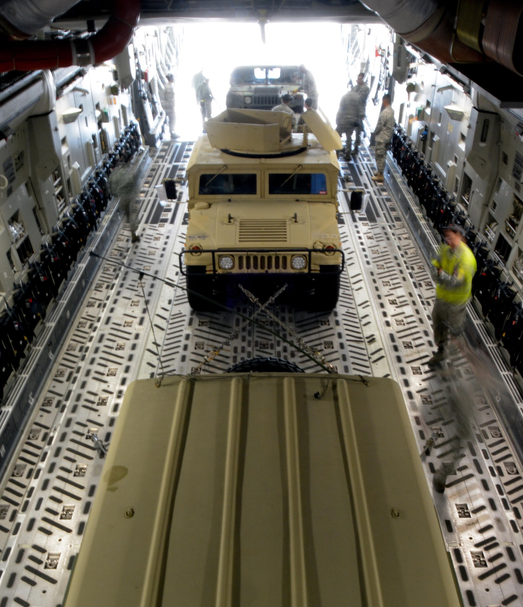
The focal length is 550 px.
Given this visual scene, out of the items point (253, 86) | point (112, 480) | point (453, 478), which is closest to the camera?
point (112, 480)

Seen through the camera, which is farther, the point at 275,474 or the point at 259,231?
the point at 259,231

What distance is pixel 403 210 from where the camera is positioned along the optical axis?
29.7 ft

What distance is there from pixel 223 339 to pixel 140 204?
13.5 ft

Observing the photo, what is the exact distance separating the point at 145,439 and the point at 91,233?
576cm

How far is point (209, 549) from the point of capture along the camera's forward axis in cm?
239

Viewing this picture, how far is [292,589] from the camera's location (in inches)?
88.3

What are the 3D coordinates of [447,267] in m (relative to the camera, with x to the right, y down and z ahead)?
(1.74, -0.33, 5.11)

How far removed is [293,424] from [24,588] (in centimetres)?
239

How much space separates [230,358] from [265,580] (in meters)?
3.66

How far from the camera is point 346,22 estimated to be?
868 centimetres

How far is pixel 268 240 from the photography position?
6010 mm

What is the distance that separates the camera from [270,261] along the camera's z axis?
6017 millimetres

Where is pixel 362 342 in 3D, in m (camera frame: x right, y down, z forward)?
(1.12, 0.43, 6.11)

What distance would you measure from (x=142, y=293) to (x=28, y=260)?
1384 millimetres

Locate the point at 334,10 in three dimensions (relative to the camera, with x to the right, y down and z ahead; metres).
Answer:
(1.08, -4.35, 8.18)

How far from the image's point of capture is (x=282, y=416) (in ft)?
9.97

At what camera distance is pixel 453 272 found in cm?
506

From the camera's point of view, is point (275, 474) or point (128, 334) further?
point (128, 334)

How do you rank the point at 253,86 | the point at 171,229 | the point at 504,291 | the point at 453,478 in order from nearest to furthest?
the point at 453,478 < the point at 504,291 < the point at 171,229 < the point at 253,86

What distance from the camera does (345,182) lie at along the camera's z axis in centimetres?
1011

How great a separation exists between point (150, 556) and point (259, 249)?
12.8 ft
